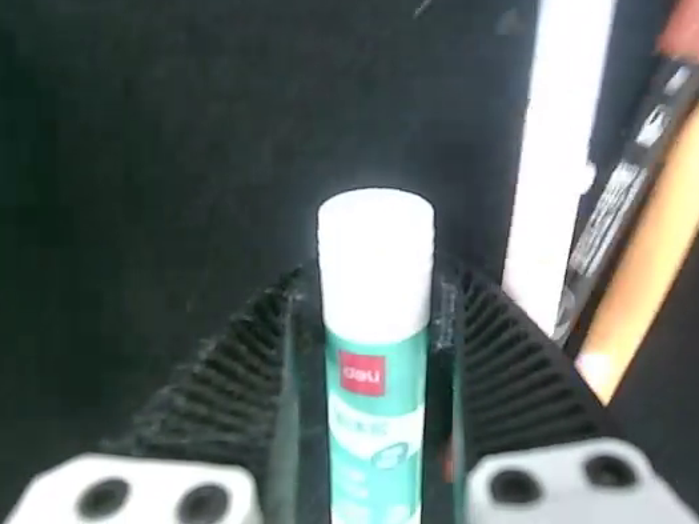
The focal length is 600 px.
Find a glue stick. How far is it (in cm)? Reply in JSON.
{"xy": [377, 231], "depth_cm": 10.7}
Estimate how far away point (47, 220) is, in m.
0.137
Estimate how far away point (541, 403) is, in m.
0.092
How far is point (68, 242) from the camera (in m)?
0.139
